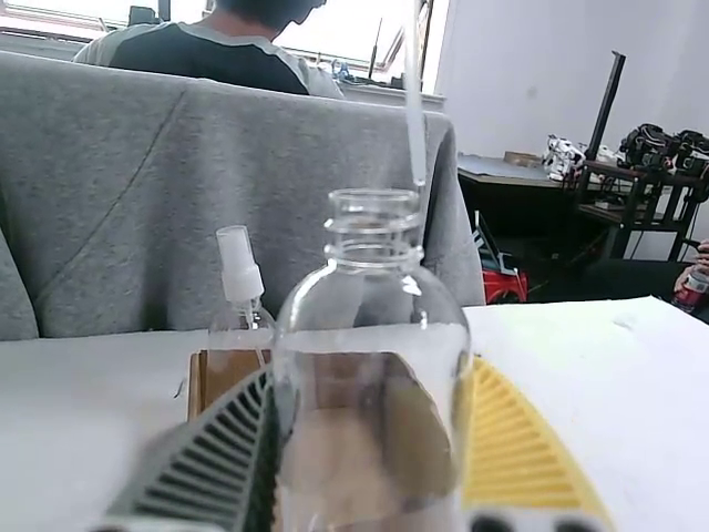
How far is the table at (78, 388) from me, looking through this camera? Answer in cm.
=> 36.5 centimeters.
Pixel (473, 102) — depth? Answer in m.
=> 2.150 meters.
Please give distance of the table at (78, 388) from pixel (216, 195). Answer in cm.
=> 18.6 centimeters.
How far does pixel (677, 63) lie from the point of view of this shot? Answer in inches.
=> 88.1 inches.
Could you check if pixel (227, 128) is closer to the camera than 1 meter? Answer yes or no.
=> Yes.
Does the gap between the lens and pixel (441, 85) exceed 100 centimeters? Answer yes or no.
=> Yes.
